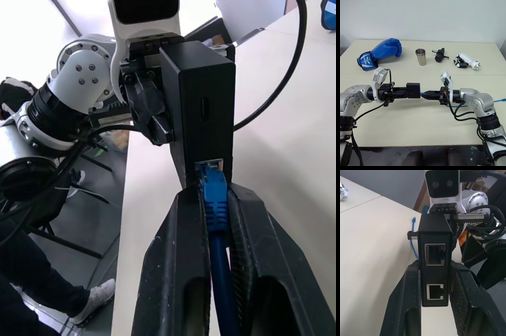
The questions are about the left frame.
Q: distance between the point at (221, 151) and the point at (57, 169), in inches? 9.4
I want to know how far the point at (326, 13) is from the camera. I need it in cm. 40.8
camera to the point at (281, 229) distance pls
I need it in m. 0.068
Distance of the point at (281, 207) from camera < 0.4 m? Yes
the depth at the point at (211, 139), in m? 0.098
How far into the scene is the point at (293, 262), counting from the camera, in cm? 6.0
